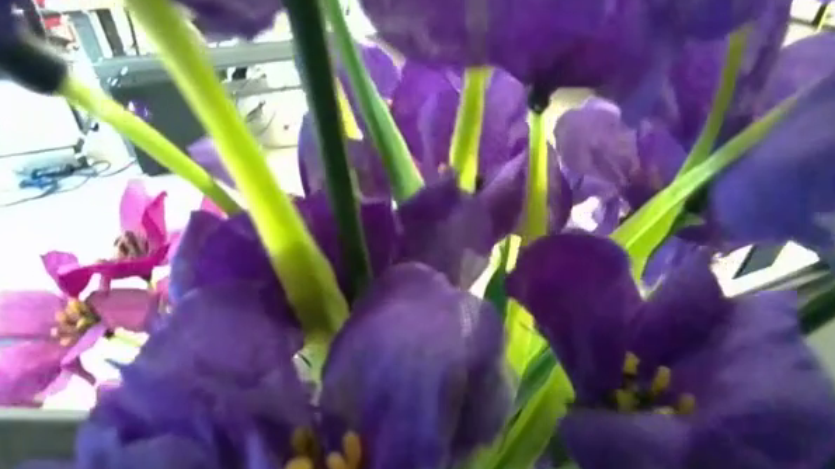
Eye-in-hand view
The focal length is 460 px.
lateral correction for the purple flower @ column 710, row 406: Right
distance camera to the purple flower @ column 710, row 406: 6 cm
